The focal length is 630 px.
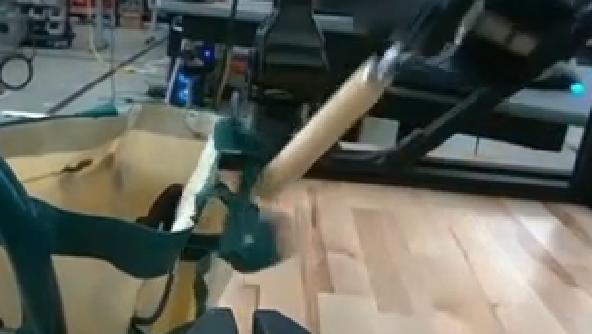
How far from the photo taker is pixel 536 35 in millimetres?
390

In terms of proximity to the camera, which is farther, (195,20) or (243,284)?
(195,20)

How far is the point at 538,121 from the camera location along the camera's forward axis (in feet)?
3.20

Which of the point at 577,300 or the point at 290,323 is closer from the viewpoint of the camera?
the point at 290,323

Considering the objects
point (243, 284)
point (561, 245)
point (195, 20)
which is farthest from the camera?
point (195, 20)

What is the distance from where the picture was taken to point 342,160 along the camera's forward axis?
2.588ft

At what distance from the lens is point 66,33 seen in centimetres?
424.4

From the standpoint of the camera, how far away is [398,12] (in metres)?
0.35

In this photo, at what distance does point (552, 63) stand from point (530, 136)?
2.001 feet

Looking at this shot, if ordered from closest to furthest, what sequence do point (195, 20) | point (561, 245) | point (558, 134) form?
point (561, 245) < point (558, 134) < point (195, 20)

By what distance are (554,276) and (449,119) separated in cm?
29.3

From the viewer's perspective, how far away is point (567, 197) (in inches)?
31.93

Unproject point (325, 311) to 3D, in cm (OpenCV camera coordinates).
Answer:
(2.1, 11.0, 47.8)

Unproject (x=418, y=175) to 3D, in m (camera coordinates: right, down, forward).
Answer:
(0.143, 0.012, 0.794)

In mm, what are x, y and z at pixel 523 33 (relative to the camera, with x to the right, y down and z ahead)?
(126, -74, 390)

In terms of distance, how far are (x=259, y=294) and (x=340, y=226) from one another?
0.17m

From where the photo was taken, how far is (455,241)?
64.1 cm

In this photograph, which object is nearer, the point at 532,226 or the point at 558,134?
the point at 532,226

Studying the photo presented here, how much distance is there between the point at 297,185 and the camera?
73.8 centimetres

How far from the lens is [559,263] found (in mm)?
629

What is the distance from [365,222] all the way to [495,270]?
0.13 metres

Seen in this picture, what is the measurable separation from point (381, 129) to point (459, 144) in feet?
0.66

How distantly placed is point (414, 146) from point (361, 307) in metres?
0.37
